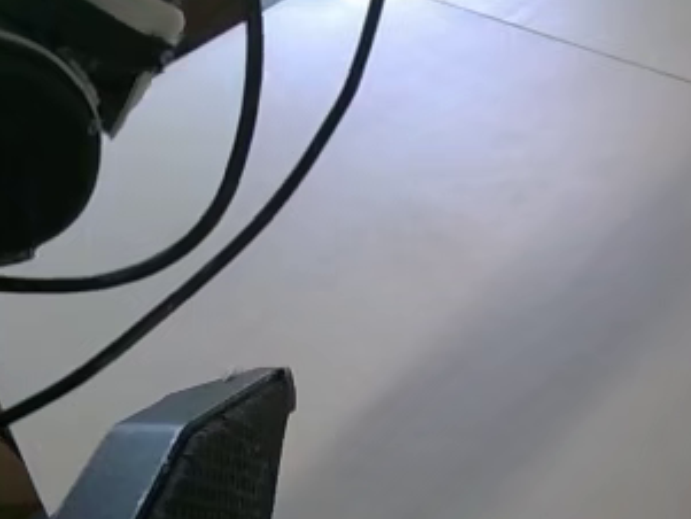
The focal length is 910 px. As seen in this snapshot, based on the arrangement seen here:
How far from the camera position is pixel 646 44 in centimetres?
53.4

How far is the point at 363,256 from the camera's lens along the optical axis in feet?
1.543

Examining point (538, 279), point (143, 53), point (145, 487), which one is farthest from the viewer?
point (538, 279)

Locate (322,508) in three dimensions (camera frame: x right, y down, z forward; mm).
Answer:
(-9, 97, 350)

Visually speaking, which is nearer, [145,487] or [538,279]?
[145,487]

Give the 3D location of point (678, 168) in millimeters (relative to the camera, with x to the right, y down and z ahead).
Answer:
(163, -45, 431)

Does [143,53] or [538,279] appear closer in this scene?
[143,53]

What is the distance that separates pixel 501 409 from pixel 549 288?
2.80 inches

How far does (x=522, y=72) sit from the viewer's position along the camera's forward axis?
563 millimetres

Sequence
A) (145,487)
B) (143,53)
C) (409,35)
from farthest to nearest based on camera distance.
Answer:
(409,35)
(143,53)
(145,487)

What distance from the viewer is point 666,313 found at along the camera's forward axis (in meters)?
0.359

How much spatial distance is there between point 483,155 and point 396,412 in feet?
0.609

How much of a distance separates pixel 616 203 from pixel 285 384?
355mm

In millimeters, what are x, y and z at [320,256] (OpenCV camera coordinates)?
(-12, -1, 484)

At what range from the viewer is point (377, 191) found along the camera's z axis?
0.515 m

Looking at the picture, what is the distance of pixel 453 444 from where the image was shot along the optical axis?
0.350 m

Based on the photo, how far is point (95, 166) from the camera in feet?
0.848

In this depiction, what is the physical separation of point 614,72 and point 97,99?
34.4cm

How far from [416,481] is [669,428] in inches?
3.83

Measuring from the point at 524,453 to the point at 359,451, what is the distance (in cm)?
7.0

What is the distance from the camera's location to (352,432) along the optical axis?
37.6 cm

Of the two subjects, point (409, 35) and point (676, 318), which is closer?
point (676, 318)

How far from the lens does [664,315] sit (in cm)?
35.8
